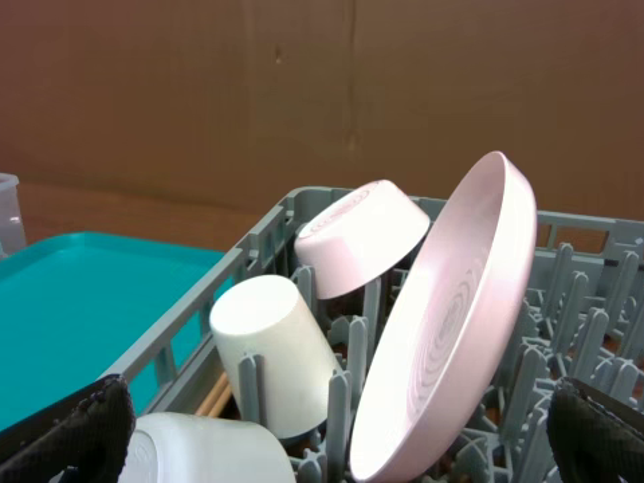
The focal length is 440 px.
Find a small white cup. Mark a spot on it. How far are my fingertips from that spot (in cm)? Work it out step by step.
Where the fingertips would meet: at (337, 399), depth ≈ 9.5 cm
Small white cup: at (263, 322), depth ≈ 24.9 cm
Forward = object depth - fingertip depth = 24.9 - 9.5 = 15.4 cm
Right of the fingertips ≈ -4.3 cm
Down from the fingertips ≈ 1.3 cm
Distance = sqrt(forward^2 + right^2 + down^2) = sqrt(15.4^2 + (-4.3)^2 + 1.3^2) = 16.0 cm
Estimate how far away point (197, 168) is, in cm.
68.2
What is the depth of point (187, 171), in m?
0.69
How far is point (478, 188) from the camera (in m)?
0.25
